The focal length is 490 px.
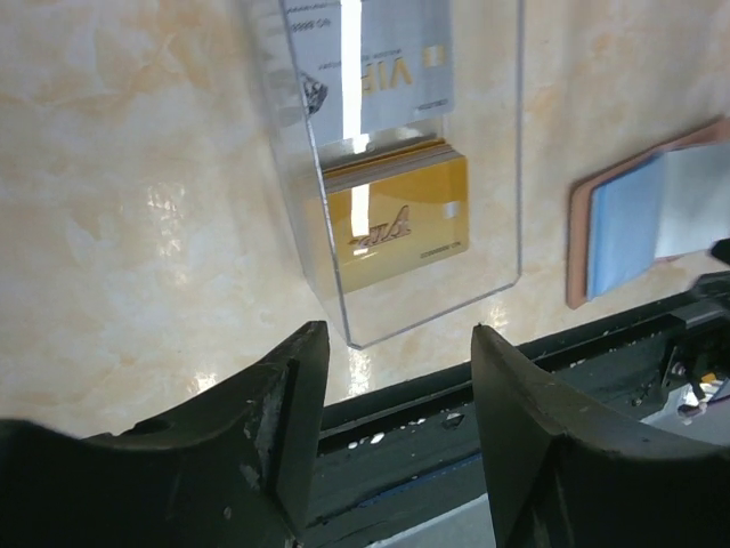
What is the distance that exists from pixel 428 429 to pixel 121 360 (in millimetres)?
218

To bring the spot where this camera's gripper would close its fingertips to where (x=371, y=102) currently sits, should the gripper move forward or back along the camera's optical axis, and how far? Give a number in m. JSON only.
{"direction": "forward", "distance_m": 0.073}

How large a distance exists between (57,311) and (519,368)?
0.206m

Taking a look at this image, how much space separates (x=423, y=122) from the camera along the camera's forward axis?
10.00 inches

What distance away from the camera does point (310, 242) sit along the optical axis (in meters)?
0.244

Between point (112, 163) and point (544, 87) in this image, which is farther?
point (544, 87)

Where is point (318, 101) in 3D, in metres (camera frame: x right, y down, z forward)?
(-0.020, -0.075, 0.214)

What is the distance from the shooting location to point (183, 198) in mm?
223

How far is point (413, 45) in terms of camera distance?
21.9 centimetres

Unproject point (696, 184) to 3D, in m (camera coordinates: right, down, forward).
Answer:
(0.244, -0.066, 0.345)

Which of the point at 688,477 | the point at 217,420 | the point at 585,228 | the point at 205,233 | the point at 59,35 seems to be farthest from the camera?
the point at 585,228

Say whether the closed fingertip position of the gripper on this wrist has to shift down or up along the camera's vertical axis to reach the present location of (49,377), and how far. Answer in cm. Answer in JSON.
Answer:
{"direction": "down", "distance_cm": 2.8}

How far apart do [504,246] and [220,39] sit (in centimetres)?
20.4

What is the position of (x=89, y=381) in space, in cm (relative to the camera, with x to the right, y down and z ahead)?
(-13.2, 5.2, 24.4)

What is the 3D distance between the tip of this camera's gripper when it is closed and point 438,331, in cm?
18.3

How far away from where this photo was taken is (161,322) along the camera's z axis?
245 millimetres

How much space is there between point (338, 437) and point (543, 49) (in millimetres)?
272

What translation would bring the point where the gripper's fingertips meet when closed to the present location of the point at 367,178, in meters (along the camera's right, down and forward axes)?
(-0.008, -0.064, 0.082)

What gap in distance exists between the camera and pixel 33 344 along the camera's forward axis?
0.225 meters

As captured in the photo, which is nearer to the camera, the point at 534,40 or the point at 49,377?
the point at 49,377

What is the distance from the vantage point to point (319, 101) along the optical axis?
0.214 meters

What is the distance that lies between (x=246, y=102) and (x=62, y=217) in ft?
0.292

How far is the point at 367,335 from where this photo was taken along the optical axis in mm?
303

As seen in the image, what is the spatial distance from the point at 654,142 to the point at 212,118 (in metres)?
0.295

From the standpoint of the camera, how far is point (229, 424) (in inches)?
2.98

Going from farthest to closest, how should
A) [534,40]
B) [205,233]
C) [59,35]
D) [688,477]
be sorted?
1. [534,40]
2. [205,233]
3. [59,35]
4. [688,477]

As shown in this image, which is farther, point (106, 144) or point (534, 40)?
point (534, 40)
